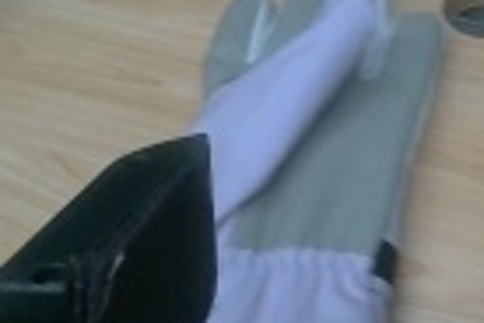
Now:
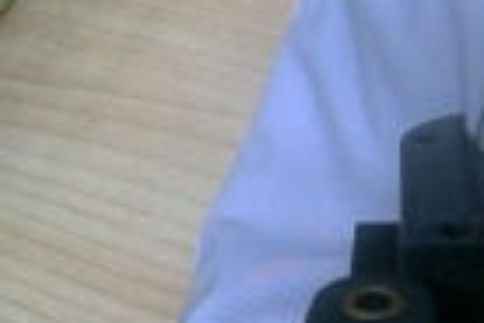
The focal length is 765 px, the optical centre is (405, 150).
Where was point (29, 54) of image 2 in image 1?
out of view
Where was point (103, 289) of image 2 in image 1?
out of view
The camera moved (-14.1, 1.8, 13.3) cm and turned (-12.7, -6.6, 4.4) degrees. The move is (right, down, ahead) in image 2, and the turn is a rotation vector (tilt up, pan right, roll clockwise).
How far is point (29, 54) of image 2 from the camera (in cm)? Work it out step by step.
Same point in image 1: out of view, so can't triangulate
Estimated depth: about 23.3 cm
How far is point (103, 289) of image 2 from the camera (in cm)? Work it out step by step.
Same point in image 1: out of view, so can't triangulate
Estimated depth: about 18.8 cm
